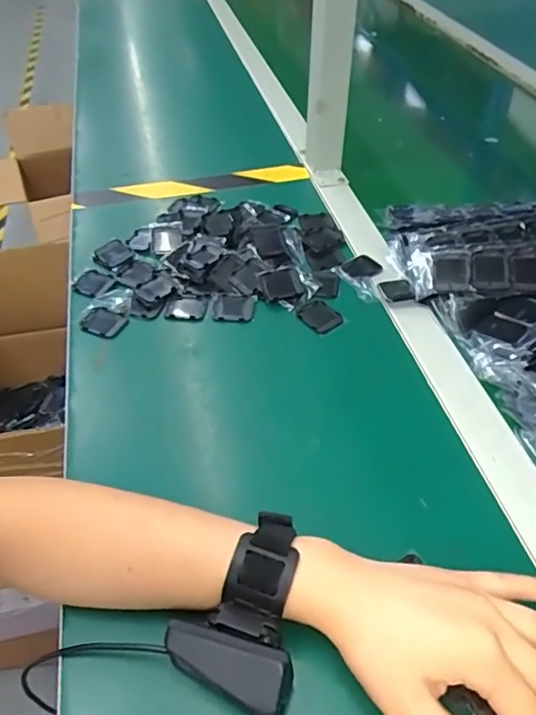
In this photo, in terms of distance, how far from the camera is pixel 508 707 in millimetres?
254

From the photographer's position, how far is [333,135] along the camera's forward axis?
28.65 inches

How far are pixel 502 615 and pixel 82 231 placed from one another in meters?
0.561

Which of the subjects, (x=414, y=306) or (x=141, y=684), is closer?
(x=141, y=684)

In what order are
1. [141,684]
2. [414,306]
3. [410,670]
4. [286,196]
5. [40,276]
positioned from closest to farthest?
[410,670]
[141,684]
[414,306]
[286,196]
[40,276]

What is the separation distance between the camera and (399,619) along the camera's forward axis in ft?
0.918

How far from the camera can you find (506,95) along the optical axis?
2.094m

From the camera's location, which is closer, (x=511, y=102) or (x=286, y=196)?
(x=286, y=196)

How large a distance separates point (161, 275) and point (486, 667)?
0.437 m

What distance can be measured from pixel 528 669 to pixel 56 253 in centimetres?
78.6

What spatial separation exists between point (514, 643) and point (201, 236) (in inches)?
18.21

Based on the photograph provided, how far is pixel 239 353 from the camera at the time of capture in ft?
1.591

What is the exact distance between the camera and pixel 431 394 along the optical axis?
0.447 m

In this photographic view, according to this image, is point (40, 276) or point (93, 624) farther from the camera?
point (40, 276)

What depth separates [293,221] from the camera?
626 millimetres

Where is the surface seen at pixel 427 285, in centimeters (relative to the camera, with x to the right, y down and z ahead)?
(14.9, -6.7, 50.9)

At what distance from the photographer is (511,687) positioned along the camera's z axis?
0.838 ft

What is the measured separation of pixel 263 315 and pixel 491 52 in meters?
0.855

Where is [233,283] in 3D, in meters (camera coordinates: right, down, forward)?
(-0.035, -0.074, 0.541)

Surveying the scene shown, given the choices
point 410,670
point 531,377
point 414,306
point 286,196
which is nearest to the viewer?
point 410,670

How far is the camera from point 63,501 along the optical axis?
32.3cm

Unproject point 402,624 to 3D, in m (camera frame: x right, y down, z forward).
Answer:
(0.069, 0.137, 0.279)

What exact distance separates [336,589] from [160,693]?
0.384ft
